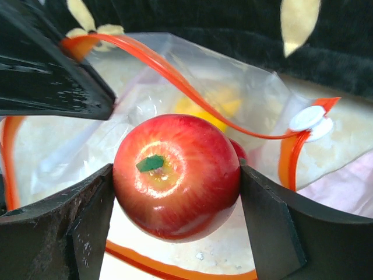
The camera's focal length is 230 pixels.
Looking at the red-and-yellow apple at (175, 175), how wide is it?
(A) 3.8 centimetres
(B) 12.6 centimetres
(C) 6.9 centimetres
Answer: (C)
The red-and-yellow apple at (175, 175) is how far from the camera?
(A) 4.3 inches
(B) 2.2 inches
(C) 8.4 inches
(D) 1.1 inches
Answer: (A)
